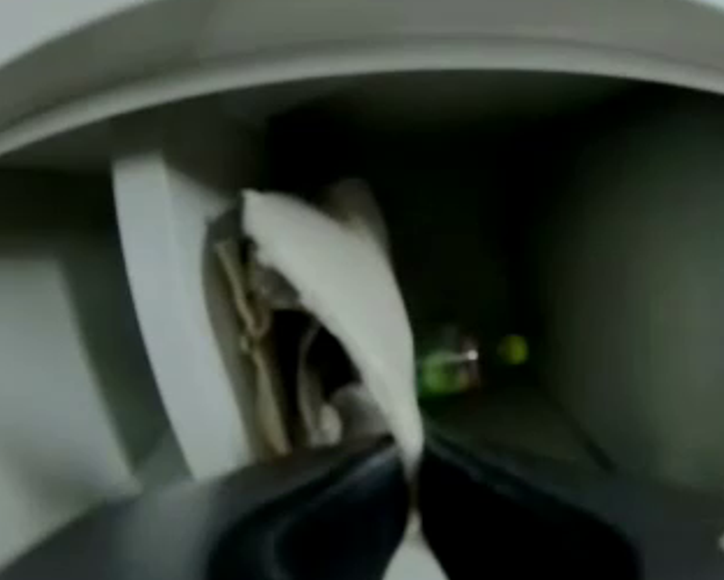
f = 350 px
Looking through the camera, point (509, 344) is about 12.7 inches away.
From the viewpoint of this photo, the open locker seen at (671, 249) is 5.7 inches away.
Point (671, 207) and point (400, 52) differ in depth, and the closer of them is point (400, 52).
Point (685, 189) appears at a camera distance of 5.0 inches.
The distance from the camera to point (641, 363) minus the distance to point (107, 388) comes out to -4.4 inches.
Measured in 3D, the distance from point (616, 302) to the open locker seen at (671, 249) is 2.7 inches.
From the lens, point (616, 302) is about 8.1 inches away.
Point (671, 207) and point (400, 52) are 6.9 inches apart.
